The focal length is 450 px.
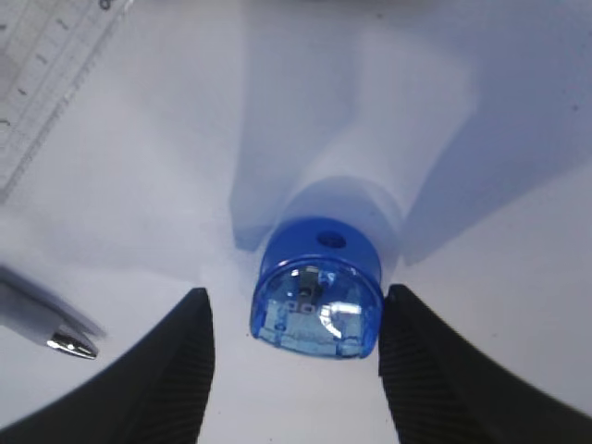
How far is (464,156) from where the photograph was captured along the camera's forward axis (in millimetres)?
115

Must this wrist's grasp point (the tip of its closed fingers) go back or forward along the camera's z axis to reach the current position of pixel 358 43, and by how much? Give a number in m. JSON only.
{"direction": "back", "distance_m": 0.018}

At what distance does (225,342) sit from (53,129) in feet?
0.289

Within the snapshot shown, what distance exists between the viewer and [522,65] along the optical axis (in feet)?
0.337

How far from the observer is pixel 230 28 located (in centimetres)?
10.3

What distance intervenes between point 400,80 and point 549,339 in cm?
9.9

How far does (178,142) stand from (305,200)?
0.122 feet

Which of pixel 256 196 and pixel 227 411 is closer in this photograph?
pixel 256 196

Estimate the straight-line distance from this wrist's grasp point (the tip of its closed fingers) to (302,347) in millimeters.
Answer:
18

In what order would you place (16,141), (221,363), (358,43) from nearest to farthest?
(358,43) < (16,141) < (221,363)

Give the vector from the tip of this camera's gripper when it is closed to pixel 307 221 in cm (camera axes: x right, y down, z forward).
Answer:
(0.4, -2.1, 0.7)

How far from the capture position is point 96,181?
0.129 meters

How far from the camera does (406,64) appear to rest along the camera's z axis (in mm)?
105

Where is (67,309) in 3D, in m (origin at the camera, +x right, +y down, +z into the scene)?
(-0.080, 0.036, 0.158)

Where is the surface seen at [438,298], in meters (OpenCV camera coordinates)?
(0.044, 0.029, 0.141)

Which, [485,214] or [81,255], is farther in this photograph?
[81,255]

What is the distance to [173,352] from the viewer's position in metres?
0.086

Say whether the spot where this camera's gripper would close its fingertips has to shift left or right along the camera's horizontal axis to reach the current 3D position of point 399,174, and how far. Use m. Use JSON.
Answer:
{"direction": "right", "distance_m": 0.028}

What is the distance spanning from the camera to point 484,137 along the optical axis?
112mm

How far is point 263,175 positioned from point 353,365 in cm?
8.1

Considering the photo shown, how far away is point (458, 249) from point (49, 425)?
106mm

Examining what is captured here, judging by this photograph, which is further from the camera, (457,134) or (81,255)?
(81,255)

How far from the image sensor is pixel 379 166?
0.389 feet

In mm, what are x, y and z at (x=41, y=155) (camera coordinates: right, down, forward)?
(-70, -13, 126)

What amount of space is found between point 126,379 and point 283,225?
6.4 cm

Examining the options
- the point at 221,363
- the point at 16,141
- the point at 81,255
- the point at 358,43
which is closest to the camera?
the point at 358,43

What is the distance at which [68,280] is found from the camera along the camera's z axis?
0.494 feet
